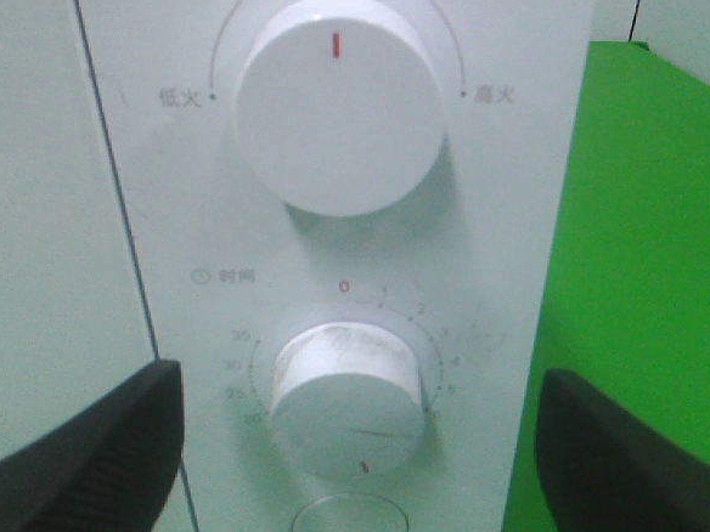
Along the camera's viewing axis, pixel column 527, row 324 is 6 in out.
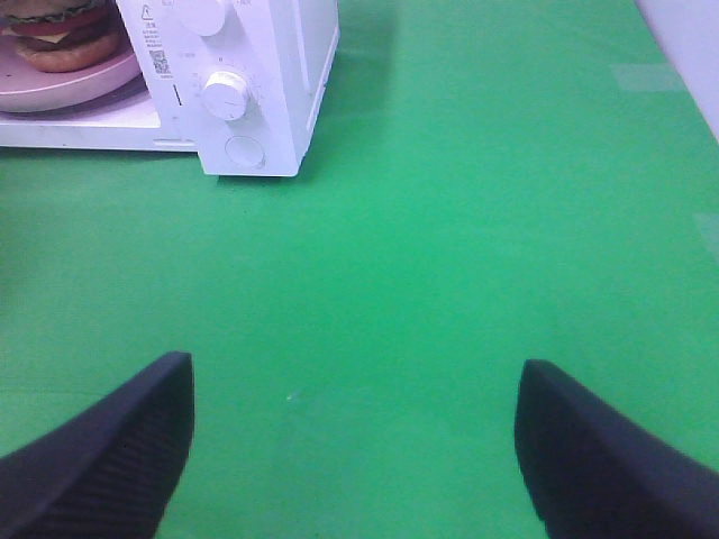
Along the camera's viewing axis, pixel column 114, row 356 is 17 in out.
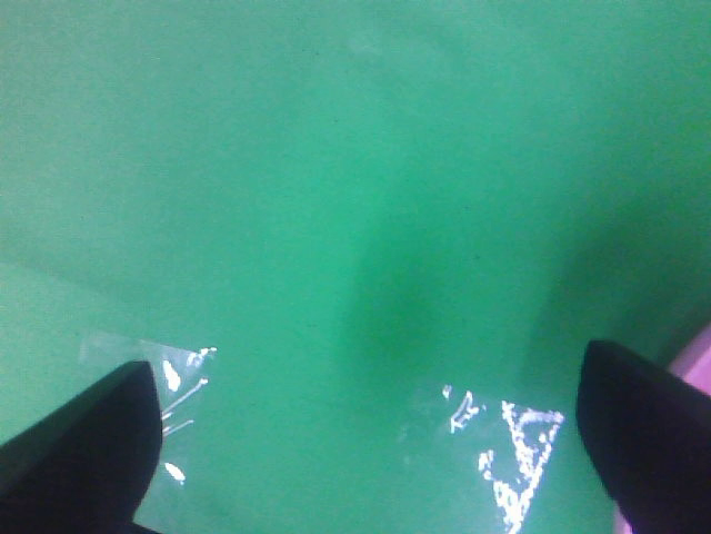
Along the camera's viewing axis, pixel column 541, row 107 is 9 in out.
